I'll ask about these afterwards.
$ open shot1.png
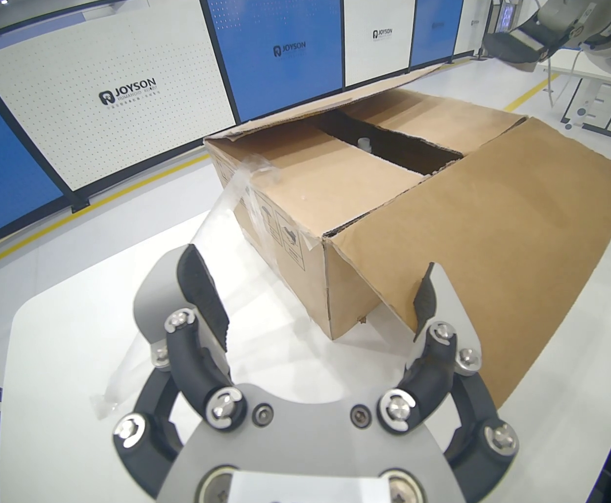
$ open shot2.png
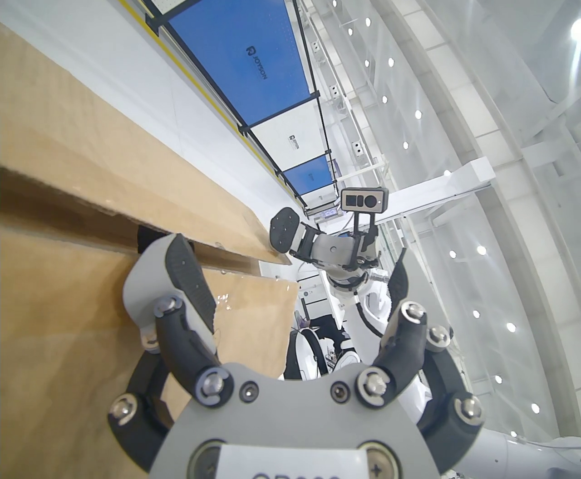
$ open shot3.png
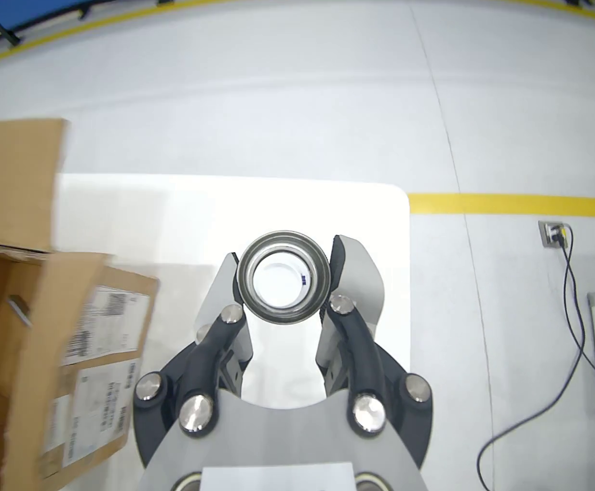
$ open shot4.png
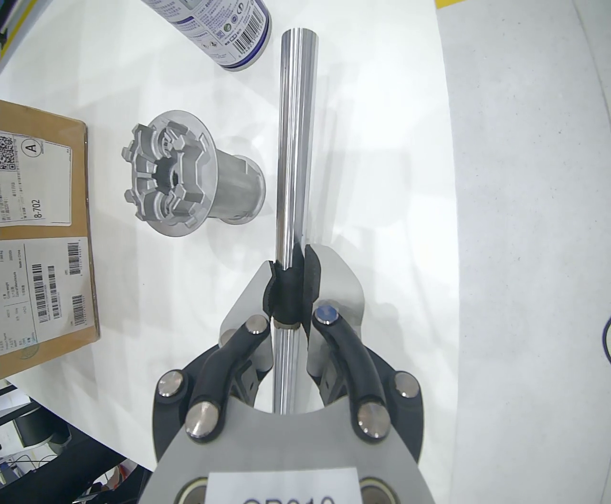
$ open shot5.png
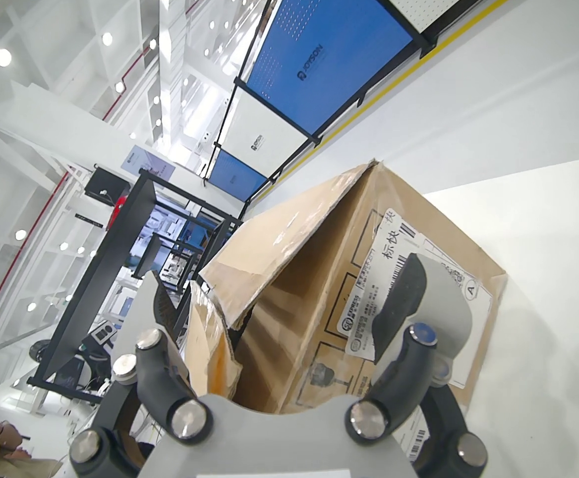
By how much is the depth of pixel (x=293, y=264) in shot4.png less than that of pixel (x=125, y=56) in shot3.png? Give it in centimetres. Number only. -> 120.6
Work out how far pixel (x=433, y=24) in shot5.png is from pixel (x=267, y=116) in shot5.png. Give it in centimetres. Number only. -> 178.4
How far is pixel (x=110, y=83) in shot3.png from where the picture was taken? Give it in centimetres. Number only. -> 126.0
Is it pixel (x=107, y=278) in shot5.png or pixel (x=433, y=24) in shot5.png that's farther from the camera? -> pixel (x=433, y=24) in shot5.png
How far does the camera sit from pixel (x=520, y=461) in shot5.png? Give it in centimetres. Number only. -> 12.8
